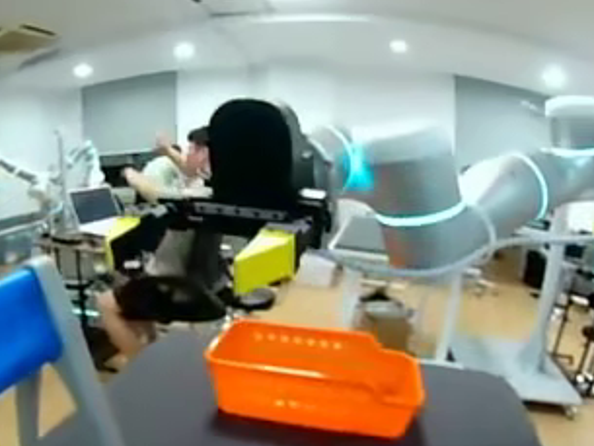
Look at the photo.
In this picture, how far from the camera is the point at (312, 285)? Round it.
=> 149 in.
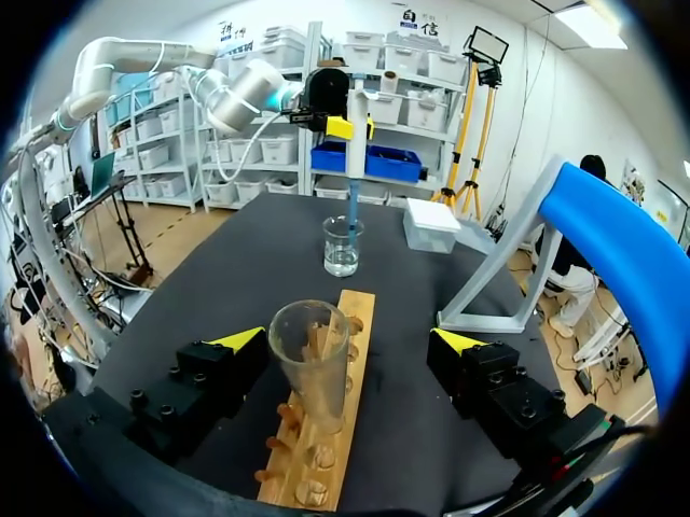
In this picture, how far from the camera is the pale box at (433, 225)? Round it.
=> 17 in.
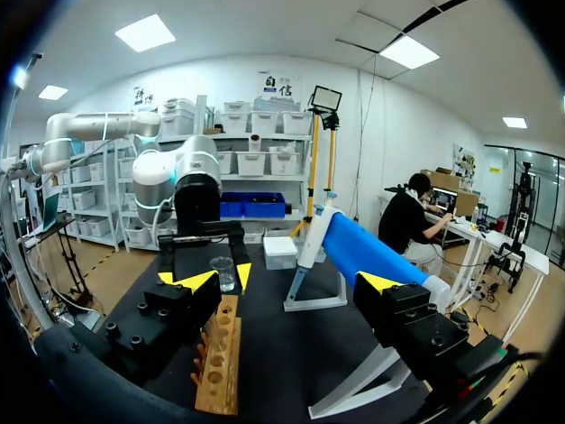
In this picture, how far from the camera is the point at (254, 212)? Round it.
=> 74 in.
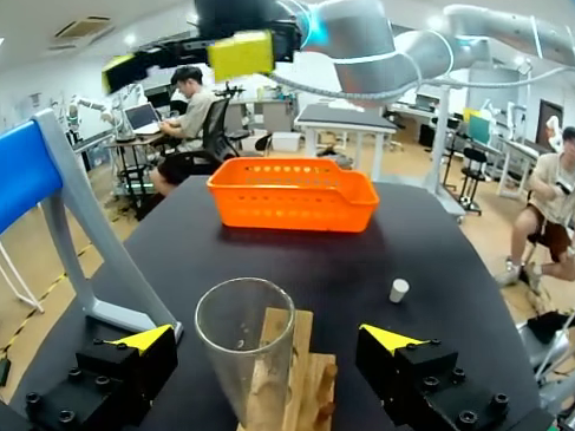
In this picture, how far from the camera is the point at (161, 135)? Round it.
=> 65 in.
